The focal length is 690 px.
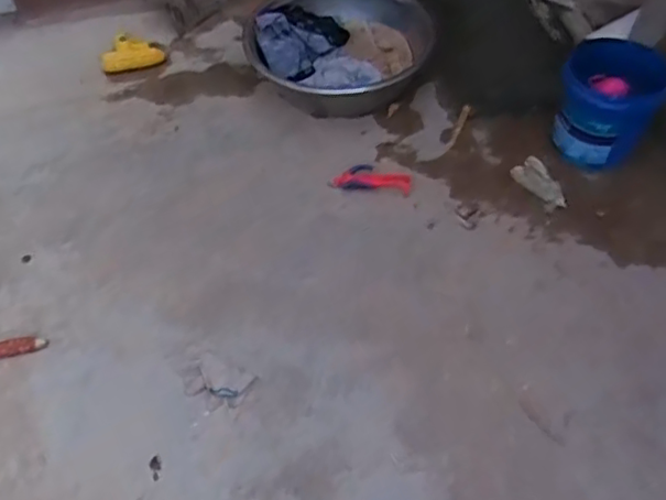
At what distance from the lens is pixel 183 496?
54.23 inches

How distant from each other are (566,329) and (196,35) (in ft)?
5.713

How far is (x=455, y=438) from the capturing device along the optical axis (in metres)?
1.444

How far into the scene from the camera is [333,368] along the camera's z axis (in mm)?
1544

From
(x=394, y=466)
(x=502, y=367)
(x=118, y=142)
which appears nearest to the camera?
(x=394, y=466)

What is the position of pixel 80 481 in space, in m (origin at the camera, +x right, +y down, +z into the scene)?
(-0.510, 0.469, 1.400)

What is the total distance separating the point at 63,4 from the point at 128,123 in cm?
64.0

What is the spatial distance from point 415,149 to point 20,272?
1159mm

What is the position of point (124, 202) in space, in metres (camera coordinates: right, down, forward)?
(-0.594, -0.137, 1.973)

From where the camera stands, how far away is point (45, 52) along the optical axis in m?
2.485

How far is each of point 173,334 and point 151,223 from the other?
412 mm

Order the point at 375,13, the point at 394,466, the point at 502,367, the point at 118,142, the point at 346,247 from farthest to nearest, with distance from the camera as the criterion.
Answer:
the point at 375,13, the point at 118,142, the point at 346,247, the point at 502,367, the point at 394,466

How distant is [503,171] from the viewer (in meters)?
2.033

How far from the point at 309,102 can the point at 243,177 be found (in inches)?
13.63

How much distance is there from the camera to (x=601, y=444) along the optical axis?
144.4 cm

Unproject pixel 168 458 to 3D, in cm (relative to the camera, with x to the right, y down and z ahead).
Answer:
(-33.9, 43.2, 142.6)

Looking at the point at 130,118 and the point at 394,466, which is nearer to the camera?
the point at 394,466

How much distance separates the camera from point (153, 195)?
1.981 meters

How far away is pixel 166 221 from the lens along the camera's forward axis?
1.915 meters

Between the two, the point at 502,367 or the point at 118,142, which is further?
the point at 118,142

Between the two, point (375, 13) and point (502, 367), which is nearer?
point (502, 367)

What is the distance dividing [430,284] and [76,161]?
1.160 meters

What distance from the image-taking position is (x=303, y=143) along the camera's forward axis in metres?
2.072
